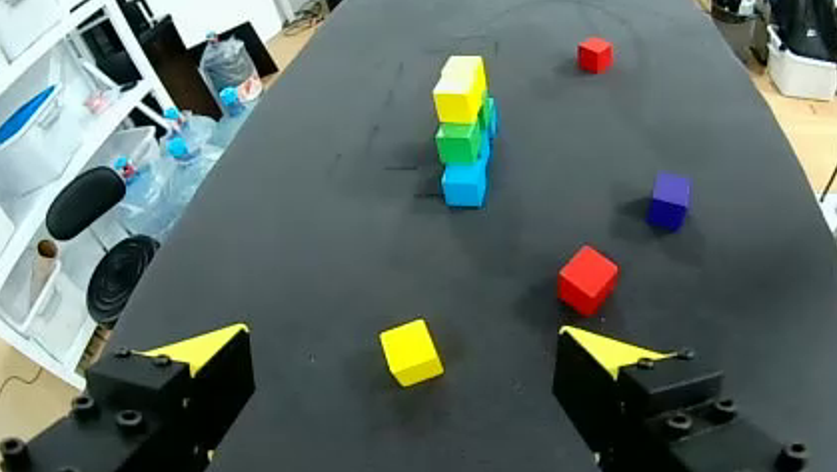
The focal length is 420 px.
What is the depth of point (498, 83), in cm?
48.3
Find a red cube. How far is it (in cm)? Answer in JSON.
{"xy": [586, 279], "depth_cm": 25.0}
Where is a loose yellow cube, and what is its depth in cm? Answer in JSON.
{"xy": [412, 353], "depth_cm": 24.9}
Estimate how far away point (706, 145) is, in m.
0.331
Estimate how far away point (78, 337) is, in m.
1.118
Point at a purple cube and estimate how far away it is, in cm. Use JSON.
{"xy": [672, 201], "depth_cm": 26.9}
